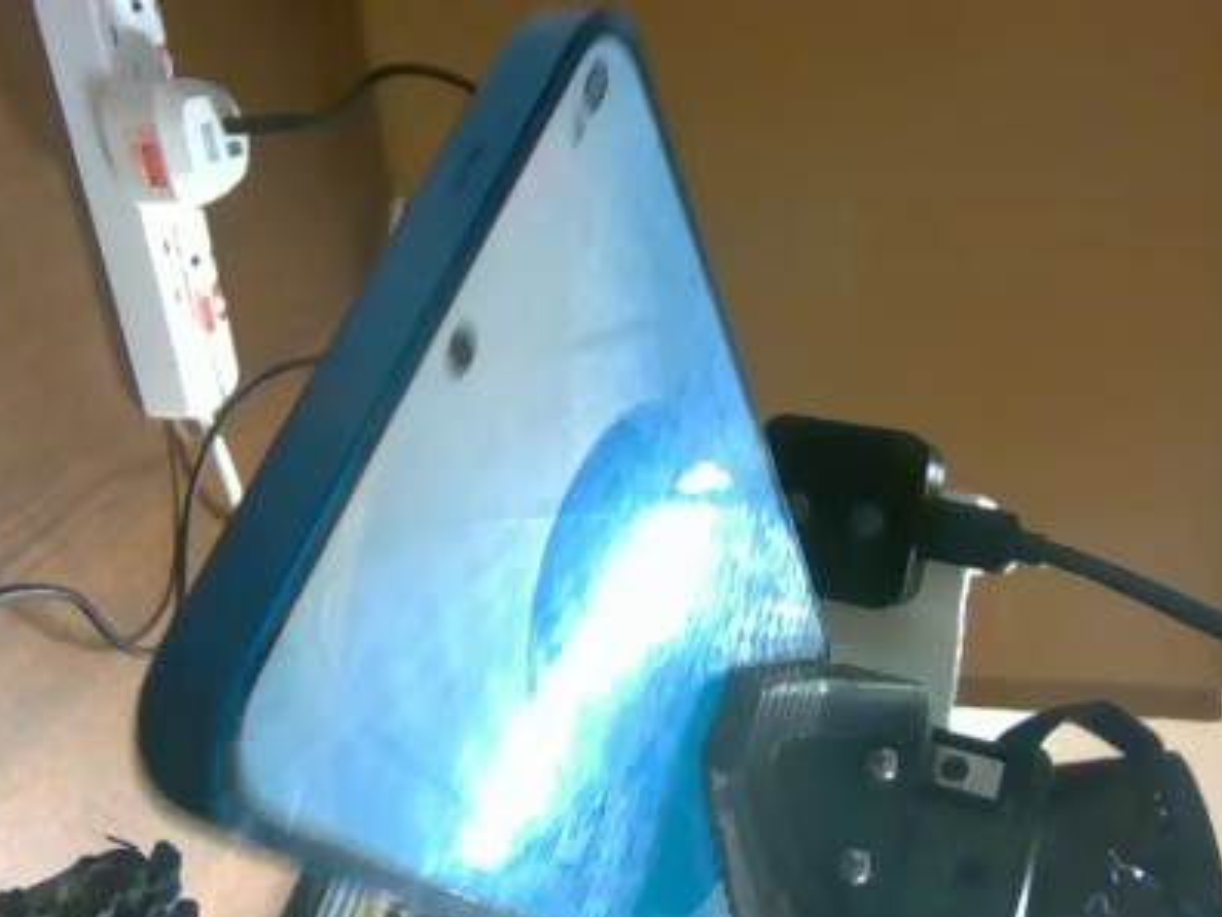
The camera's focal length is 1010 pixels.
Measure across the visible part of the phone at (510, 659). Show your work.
True size ≈ 7.2 cm
Endpoints: (408, 900), (693, 229)
Size in pixels = √((693 − 408)² + (900 − 229)²) = 729 px
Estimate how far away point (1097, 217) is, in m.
0.760
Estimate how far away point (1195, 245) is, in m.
0.765
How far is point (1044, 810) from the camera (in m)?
0.212
